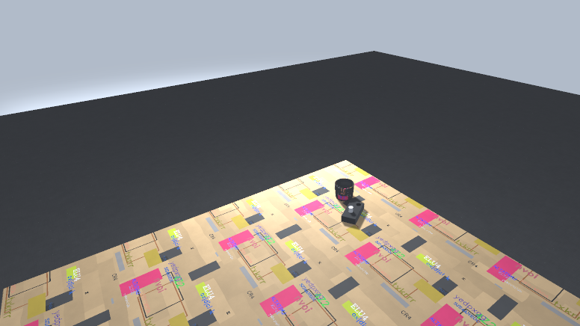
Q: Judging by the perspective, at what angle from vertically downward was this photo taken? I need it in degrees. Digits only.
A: 61
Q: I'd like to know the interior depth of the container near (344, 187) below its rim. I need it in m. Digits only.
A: 0.047
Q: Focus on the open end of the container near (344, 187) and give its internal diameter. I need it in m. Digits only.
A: 0.059
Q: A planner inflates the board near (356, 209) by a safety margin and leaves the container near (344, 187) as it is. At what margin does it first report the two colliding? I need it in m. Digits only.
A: 0.021
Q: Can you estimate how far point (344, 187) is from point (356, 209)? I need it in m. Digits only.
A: 0.128
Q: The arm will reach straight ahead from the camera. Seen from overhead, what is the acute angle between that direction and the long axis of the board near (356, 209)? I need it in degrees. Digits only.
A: 29
